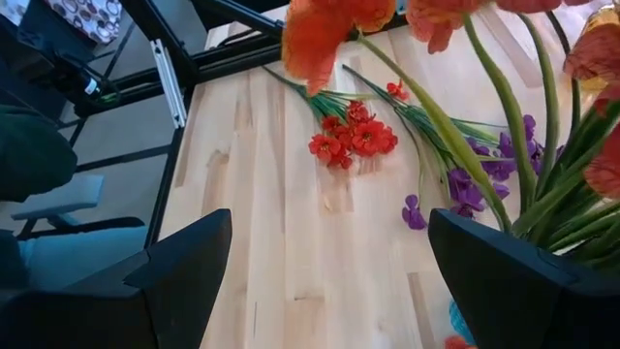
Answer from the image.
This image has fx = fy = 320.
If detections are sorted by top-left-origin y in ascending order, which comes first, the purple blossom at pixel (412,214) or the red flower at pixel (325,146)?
The red flower.
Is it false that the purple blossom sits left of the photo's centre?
Yes.
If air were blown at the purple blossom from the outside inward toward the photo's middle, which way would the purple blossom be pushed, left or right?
Left.
